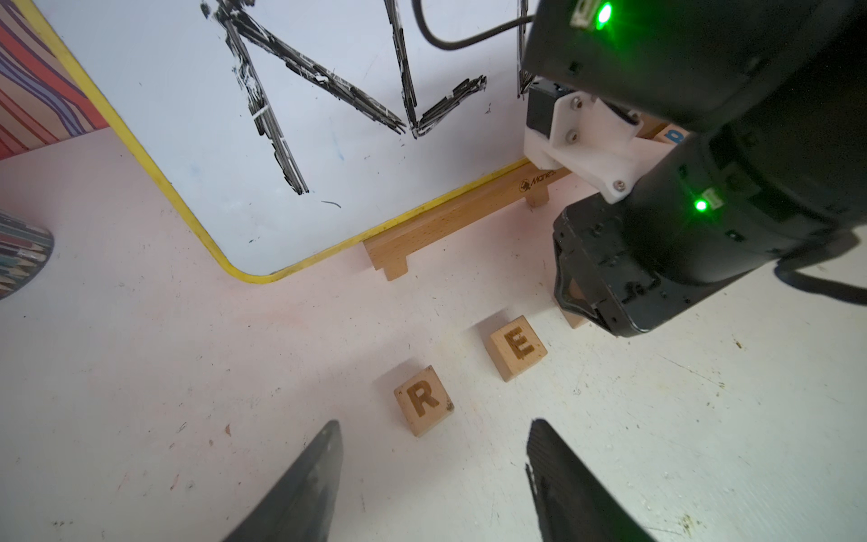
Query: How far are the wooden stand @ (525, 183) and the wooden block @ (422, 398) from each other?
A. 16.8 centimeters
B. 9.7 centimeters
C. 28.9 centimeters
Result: A. 16.8 centimeters
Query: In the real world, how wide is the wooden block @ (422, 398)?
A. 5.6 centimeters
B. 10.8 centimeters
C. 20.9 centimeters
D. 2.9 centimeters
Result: D. 2.9 centimeters
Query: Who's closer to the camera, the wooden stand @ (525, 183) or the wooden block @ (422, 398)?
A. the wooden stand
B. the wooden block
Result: B. the wooden block
